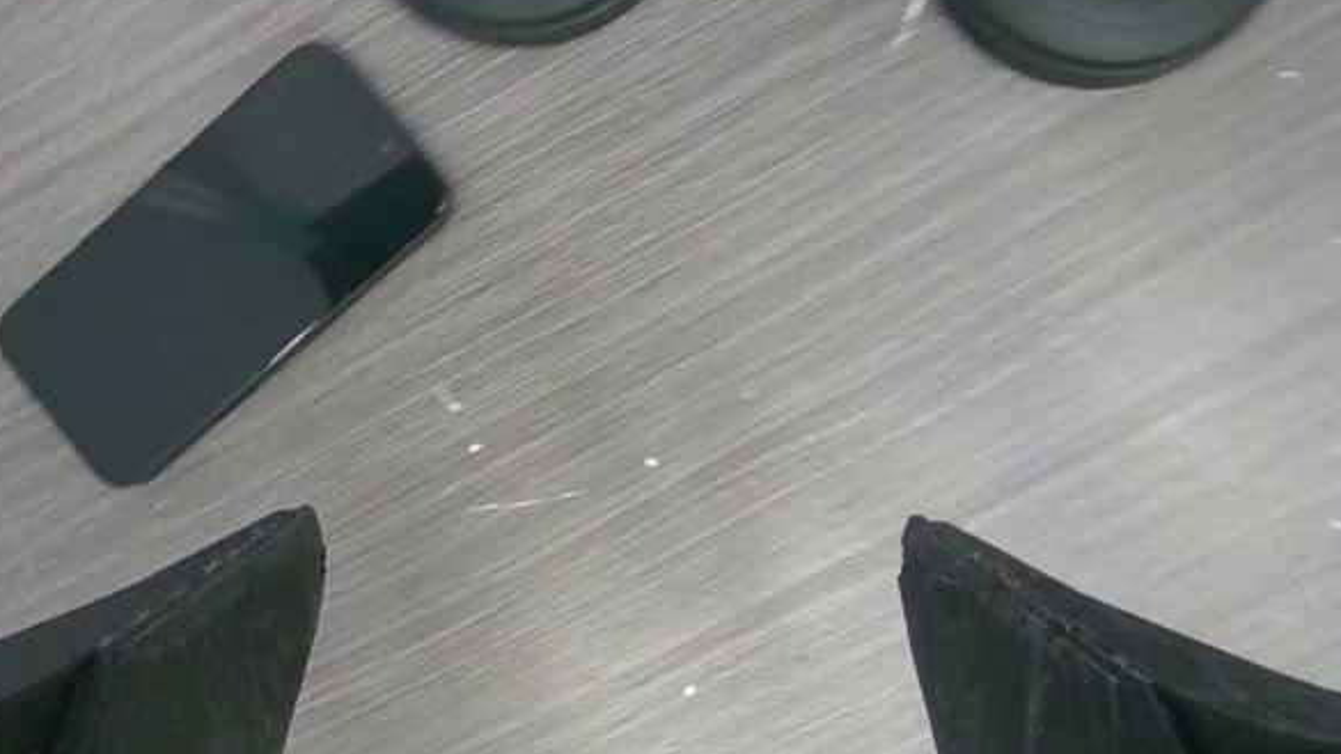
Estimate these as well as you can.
**Determine the physical width of the black phone at <228, 260>.
A: 7 centimetres
B: 14 centimetres
C: 2 centimetres
D: 4 centimetres**
A

**longest dimension the black phone at <228, 260>
A: 15 centimetres
B: 8 centimetres**
A

**Give me the range from the camera to the black phone at <228, 260>.
A: 63 centimetres
B: 31 centimetres
C: 15 centimetres**
B

